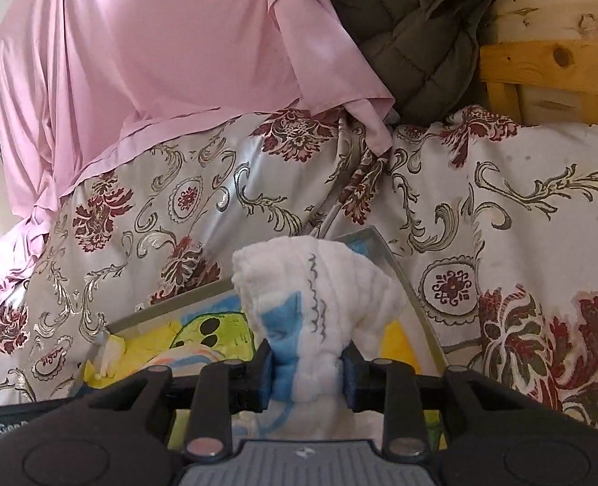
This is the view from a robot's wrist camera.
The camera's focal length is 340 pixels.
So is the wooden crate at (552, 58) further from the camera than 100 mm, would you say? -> Yes.
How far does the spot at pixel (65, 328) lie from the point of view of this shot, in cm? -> 40.0 cm.
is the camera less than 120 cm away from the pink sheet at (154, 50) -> Yes.
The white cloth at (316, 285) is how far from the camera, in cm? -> 12.4 cm.
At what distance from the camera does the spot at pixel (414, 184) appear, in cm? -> 42.0 cm.
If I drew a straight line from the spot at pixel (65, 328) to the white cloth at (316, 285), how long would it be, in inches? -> 17.8 in.
